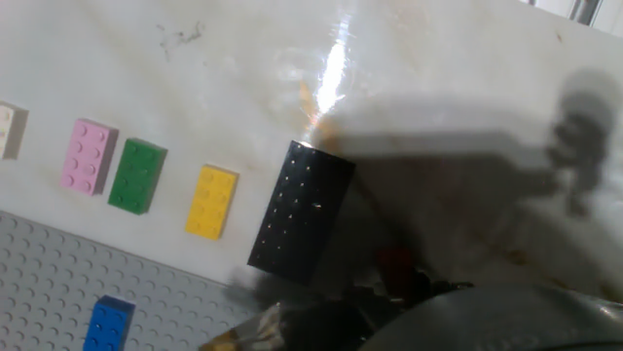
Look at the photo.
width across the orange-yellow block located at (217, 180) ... 1.9 cm
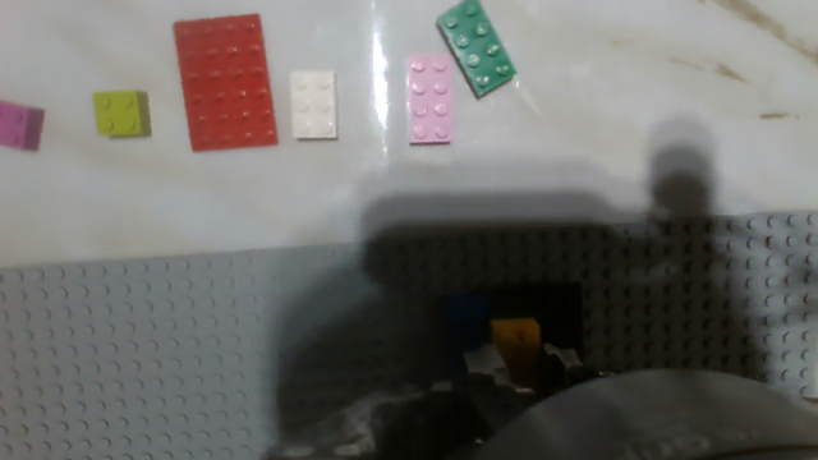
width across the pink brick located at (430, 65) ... 1.6 cm
